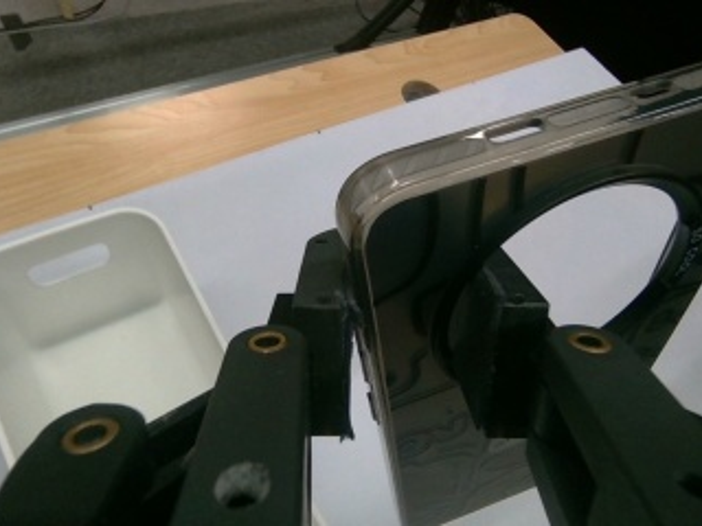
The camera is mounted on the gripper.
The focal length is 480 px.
1. What's the as-the-crow-flies distance from point x=44, y=375 to the case at x=542, y=272? Report lengths in mm.
381 millimeters
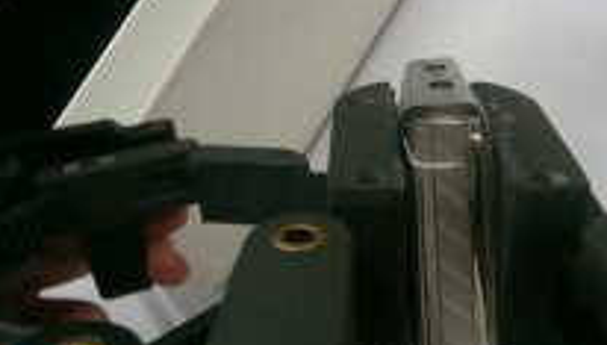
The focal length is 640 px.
2. What's the as-the-crow-flies distance from point x=307, y=308 to the thin case at x=446, y=287? Report lengths in mm.
25 millimeters
